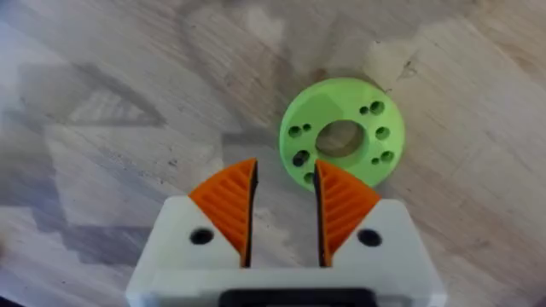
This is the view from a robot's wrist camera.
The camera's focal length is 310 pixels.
| green disc (x, y) | [341, 141] |
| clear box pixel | clear box not visible |
